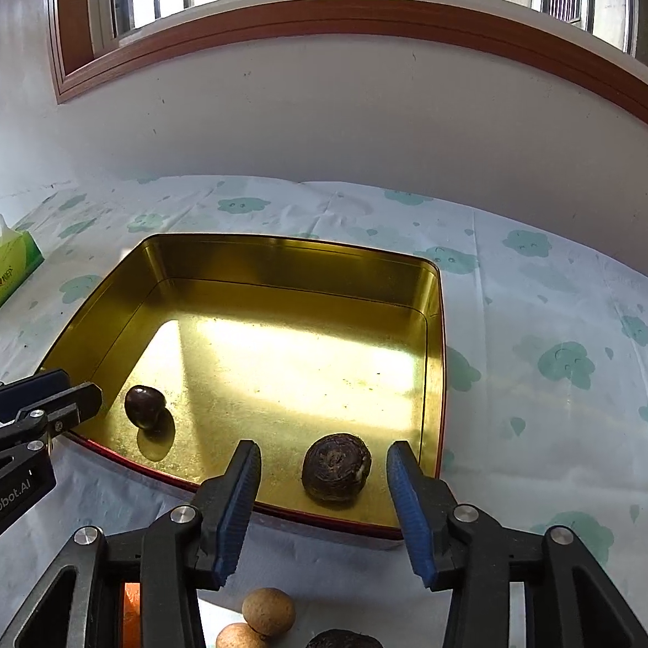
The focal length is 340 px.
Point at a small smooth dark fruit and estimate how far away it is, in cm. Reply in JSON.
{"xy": [144, 403], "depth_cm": 17.9}
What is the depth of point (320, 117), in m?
0.44
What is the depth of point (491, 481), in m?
0.17
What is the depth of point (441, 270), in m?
0.29
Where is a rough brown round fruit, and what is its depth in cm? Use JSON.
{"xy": [336, 468], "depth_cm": 15.7}
